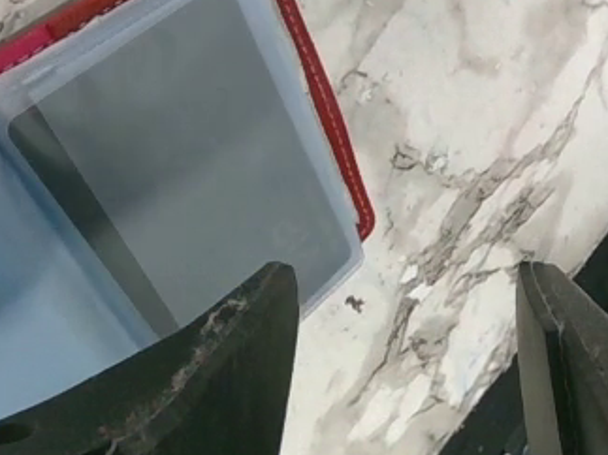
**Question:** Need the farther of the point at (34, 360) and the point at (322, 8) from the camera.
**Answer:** the point at (322, 8)

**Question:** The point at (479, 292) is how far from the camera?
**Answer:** 30.4 centimeters

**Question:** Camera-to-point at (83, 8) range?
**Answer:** 16.6 centimeters

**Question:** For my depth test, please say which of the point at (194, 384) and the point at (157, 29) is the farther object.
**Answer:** the point at (157, 29)

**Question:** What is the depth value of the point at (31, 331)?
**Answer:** 17.1 centimeters

